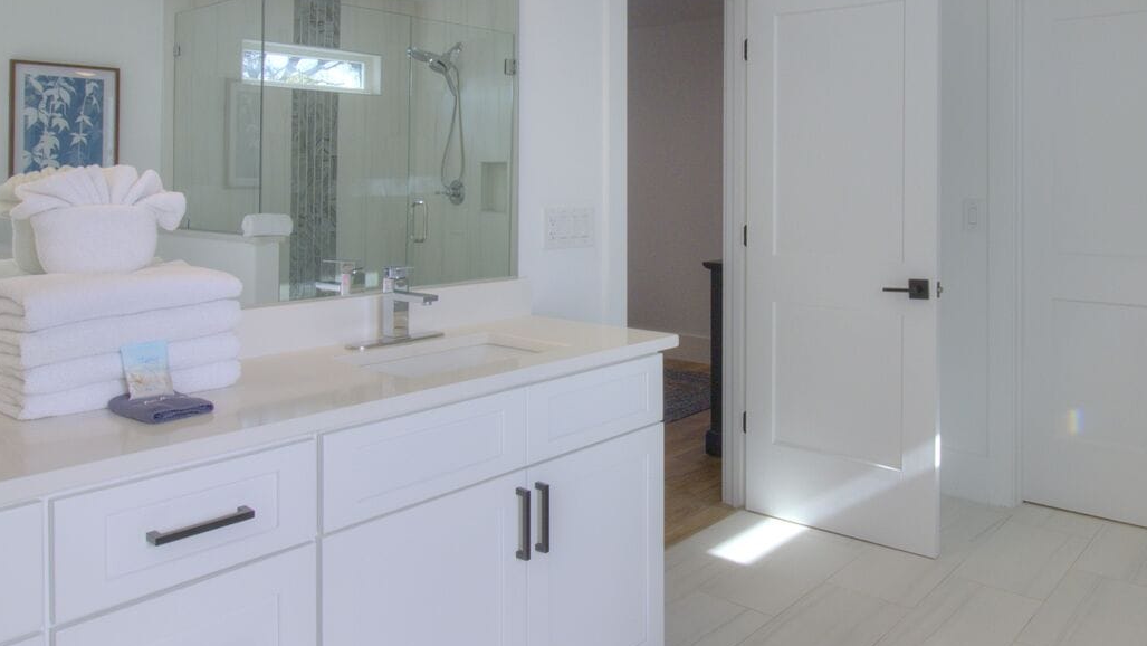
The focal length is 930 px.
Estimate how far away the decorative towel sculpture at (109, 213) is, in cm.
164.4
